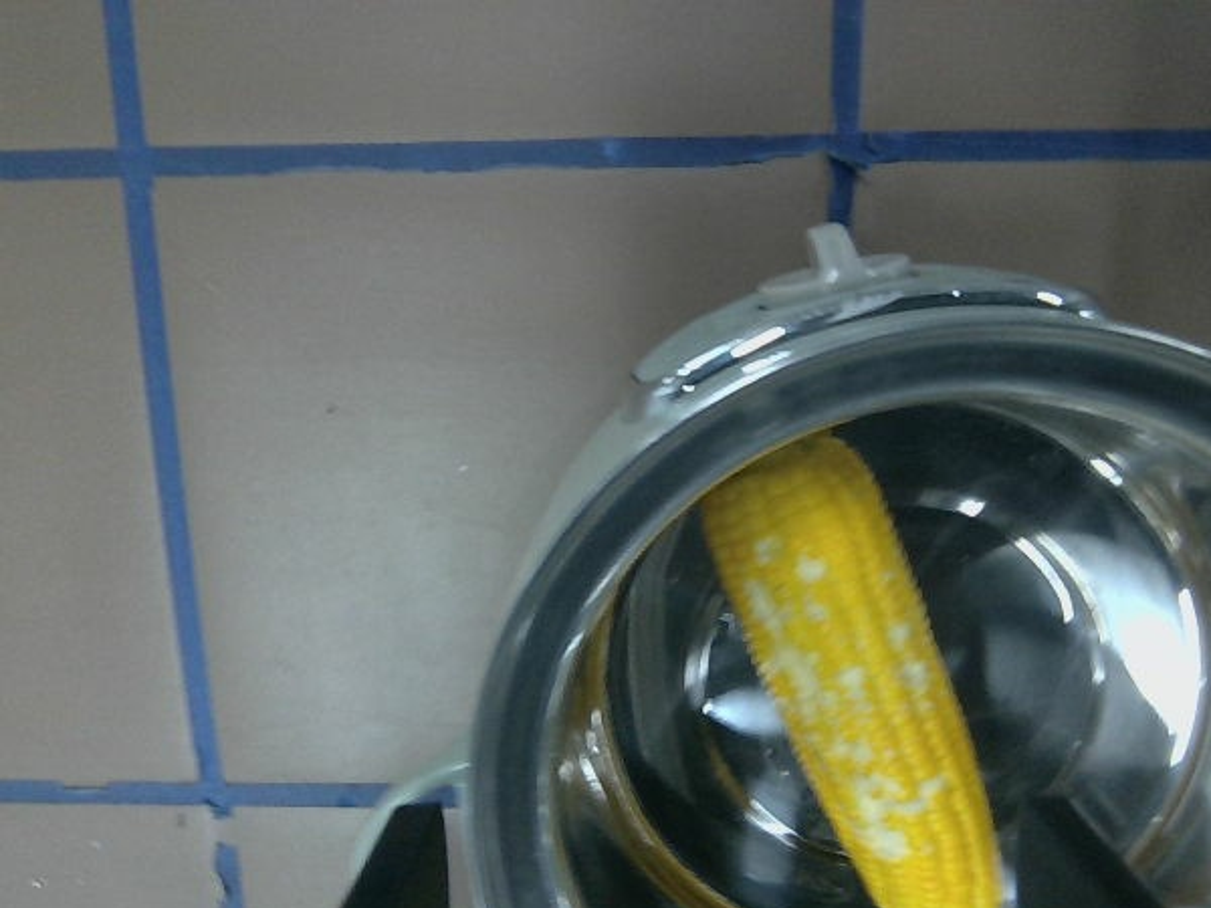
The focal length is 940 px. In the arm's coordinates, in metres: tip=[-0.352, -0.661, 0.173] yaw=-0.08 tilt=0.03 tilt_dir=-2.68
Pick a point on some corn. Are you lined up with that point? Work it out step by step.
Corn: at (814, 574)
Where the gripper would land: (706, 606)
Error right in the image: about 0.028 m
Error up in the image: about 0.022 m
Image right, in the arm's axes = (cos(yaw), sin(yaw)) = (cos(-0.08), sin(-0.08)) = (0.997, -0.080)
Image up, in the arm's axes = (-sin(yaw), cos(yaw)) = (0.080, 0.997)
Move = error right * image right + error up * image up = 0.028 * (0.997, -0.080) + 0.022 * (0.080, 0.997) = (0.030, 0.020) m
New position = tip + move = (-0.352, -0.661) + (0.030, 0.020) = (-0.322, -0.641) m
Length of the move = sqrt(0.030^2 + 0.020^2) = 0.036 m
Lined up (within 0.02 m)? 0.036 >= 0.02, so no
